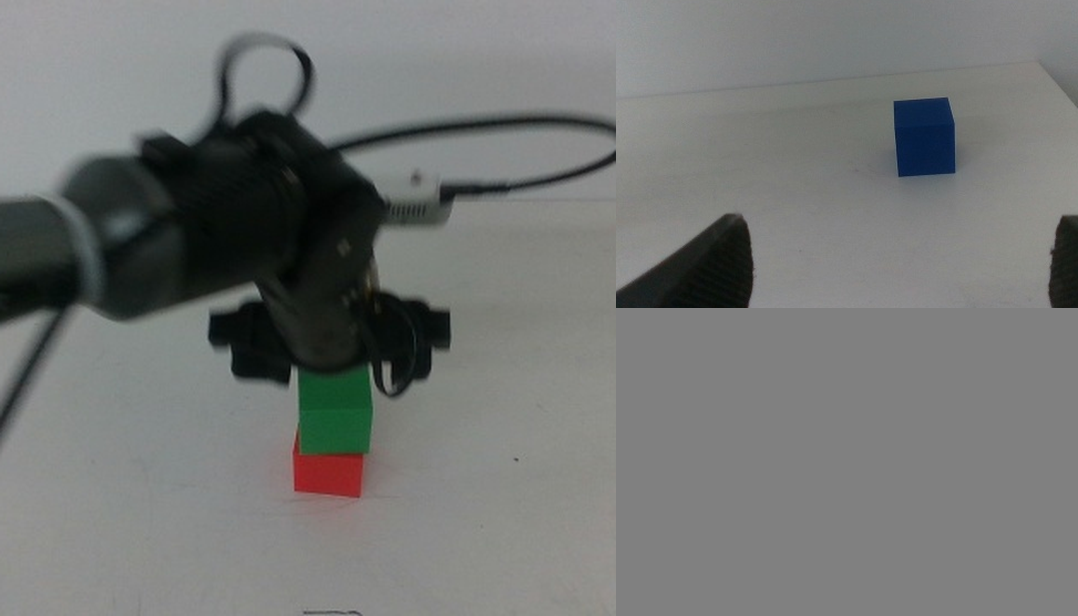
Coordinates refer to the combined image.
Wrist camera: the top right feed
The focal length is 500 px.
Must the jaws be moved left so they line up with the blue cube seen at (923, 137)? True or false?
False
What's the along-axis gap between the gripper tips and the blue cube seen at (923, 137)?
About 0.298 m
